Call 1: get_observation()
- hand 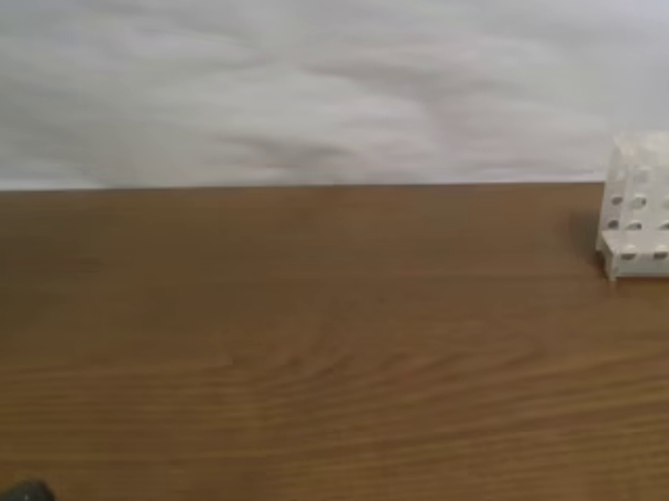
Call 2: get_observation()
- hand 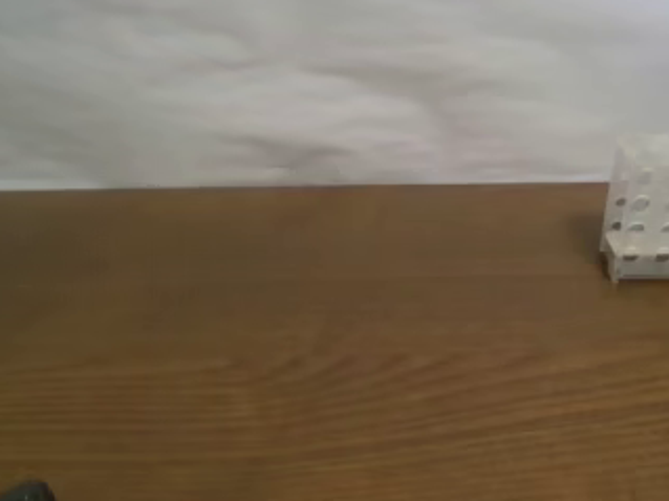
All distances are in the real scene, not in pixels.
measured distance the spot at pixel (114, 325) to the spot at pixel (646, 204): 36.1 cm
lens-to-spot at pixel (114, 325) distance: 45.3 cm
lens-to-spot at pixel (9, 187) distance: 66.7 cm
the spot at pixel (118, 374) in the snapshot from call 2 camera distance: 40.7 cm
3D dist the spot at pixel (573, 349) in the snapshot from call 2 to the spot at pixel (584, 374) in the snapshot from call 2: 2.4 cm
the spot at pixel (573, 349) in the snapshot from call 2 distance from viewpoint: 40.1 cm
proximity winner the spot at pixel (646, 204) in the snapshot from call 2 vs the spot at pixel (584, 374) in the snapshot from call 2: the spot at pixel (584, 374) in the snapshot from call 2
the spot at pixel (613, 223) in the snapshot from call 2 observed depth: 45.9 cm
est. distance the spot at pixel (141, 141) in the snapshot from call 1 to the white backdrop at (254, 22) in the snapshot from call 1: 15.3 cm
